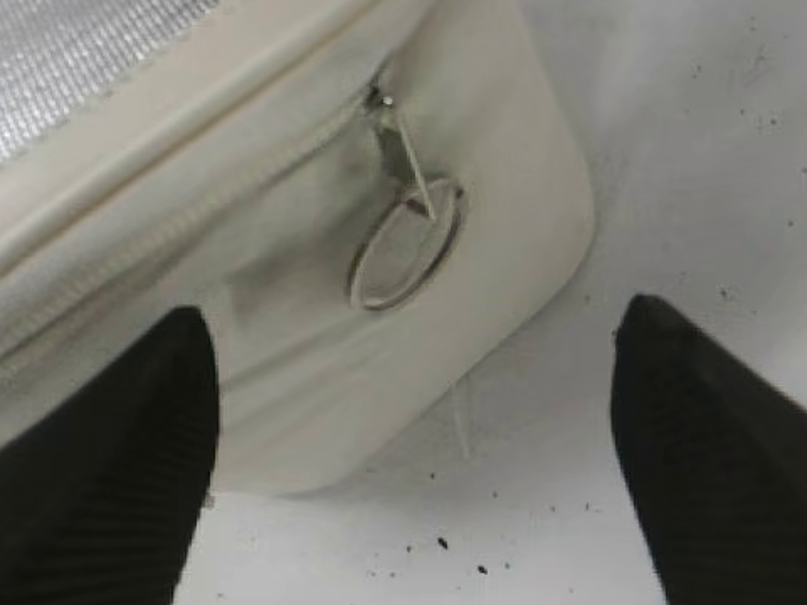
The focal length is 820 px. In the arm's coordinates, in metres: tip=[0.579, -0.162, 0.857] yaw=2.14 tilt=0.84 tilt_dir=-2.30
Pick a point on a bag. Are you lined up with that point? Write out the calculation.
Bag: at (231, 83)
Spot straight below the gripper: (520, 430)
Gap right in the picture ≈ -0.016 m
Gap up in the picture ≈ 0.035 m
Picture right, in the arm's axes = (cos(yaw), sin(yaw)) = (cos(2.14), sin(2.14)) = (-0.539, 0.842)
Picture up, in the arm's axes = (-sin(yaw), cos(yaw)) = (-0.842, -0.539)
Move = gap right * picture right + gap up * picture up = -0.016 * (-0.539, 0.842) + 0.035 * (-0.842, -0.539) = (-0.021, -0.032) m
Goal = tip + move = (0.579, -0.162) + (-0.021, -0.032) = (0.558, -0.194) m
Distance to move = sqrt((-0.021)^2 + (-0.032)^2) = 0.038 m
Lined up (within 0.02 m)? 0.038 >= 0.02, so no
